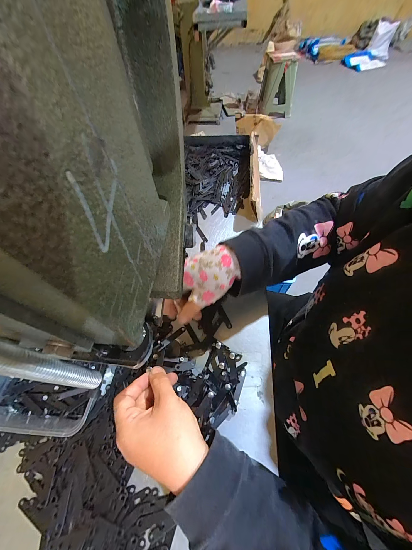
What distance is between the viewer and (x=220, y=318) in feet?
1.107

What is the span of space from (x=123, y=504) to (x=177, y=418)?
0.438 ft

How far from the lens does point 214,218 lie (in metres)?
0.472

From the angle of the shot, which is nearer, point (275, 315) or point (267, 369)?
point (267, 369)

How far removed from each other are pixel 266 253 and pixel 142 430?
23.6cm

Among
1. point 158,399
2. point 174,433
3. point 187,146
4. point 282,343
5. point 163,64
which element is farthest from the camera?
point 187,146

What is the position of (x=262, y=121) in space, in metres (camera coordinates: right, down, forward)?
(0.507, -1.368, 1.857)

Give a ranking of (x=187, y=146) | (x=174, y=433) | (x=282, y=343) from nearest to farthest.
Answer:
(x=174, y=433) < (x=282, y=343) < (x=187, y=146)

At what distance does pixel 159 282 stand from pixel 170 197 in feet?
0.250

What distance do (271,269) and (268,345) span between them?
120 mm

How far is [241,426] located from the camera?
0.266 metres

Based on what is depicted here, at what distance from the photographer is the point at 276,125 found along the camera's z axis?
6.835 ft

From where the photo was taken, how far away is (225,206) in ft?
1.612

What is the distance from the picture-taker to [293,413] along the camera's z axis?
0.372m

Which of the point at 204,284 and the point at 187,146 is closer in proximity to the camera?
the point at 204,284

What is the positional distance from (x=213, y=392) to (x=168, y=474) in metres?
0.098

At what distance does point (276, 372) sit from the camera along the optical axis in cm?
41.7

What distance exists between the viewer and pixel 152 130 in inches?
5.81

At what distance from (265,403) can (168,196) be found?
0.923 feet

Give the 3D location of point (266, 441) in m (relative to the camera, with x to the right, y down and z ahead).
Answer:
(0.075, 0.205, 0.257)

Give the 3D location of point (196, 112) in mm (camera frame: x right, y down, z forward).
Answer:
(-103, -1842, 2362)

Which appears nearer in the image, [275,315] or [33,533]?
[33,533]

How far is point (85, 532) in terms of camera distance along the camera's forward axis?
22.1 centimetres
